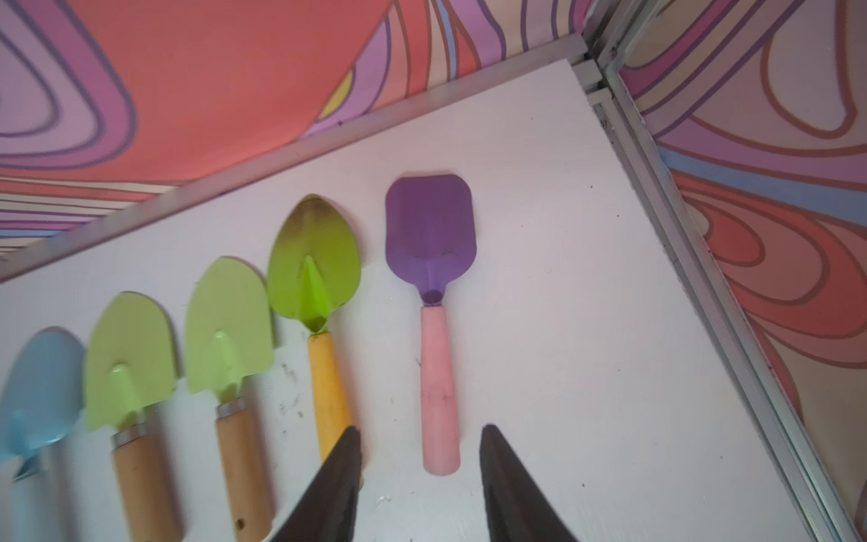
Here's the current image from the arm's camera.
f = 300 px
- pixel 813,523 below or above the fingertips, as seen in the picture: Below.
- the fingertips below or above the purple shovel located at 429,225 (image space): Below.
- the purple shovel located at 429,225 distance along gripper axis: 15 cm.
